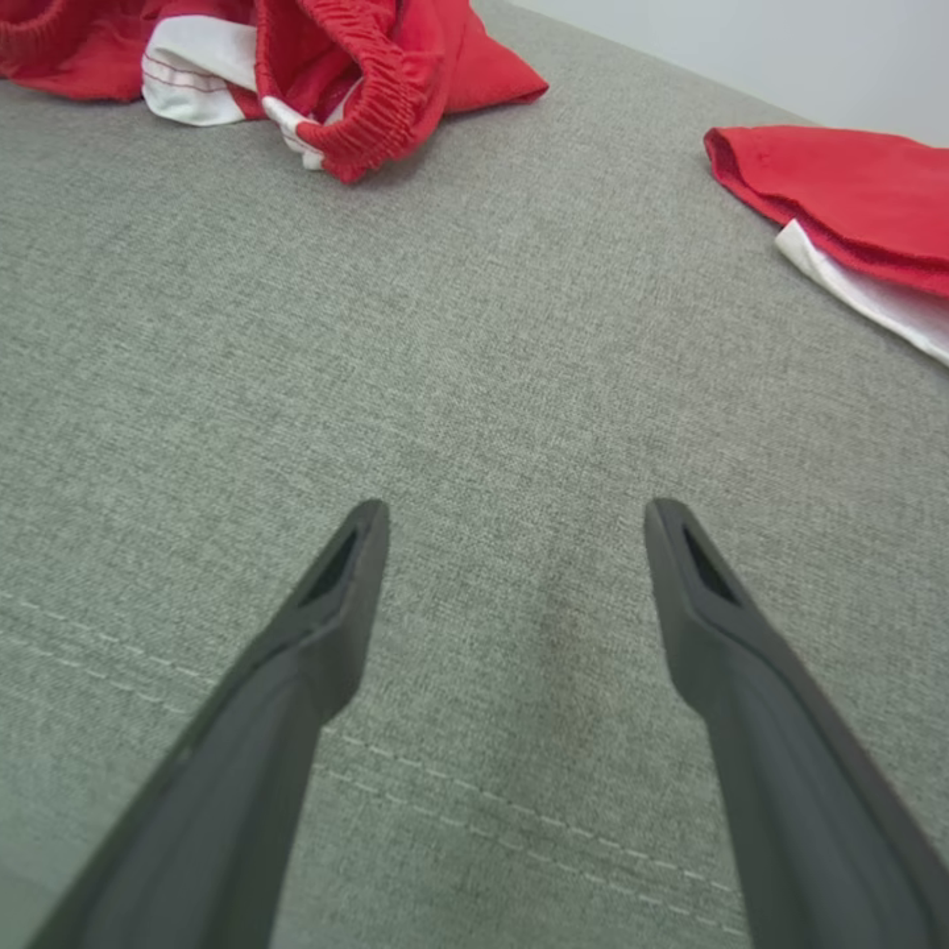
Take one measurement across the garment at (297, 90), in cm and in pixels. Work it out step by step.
Actual size: about 17.9 cm
Edge pixels: (42, 90), (545, 90)
Size in the image = 545 - 42 = 503 px
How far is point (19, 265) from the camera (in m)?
0.163
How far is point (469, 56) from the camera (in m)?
0.235
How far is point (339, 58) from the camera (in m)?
0.196
